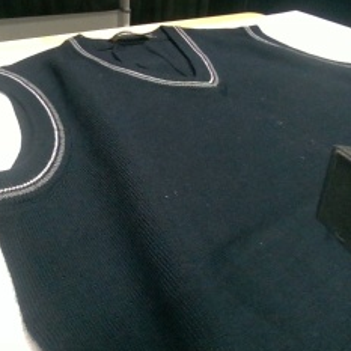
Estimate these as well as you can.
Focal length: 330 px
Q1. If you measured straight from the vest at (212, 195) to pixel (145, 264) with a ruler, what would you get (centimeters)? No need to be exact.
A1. About 7 centimeters, straight-line.

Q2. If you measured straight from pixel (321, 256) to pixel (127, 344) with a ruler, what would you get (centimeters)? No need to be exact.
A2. About 11 centimeters, straight-line.

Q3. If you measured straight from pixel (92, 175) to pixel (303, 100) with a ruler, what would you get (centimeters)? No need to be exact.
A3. About 22 centimeters, straight-line.

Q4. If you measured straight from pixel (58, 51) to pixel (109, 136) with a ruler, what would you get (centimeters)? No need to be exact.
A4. About 18 centimeters, straight-line.

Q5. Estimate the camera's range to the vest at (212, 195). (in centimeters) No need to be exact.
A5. About 20 centimeters.

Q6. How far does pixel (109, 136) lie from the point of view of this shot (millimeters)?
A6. The depth is 227 millimeters.

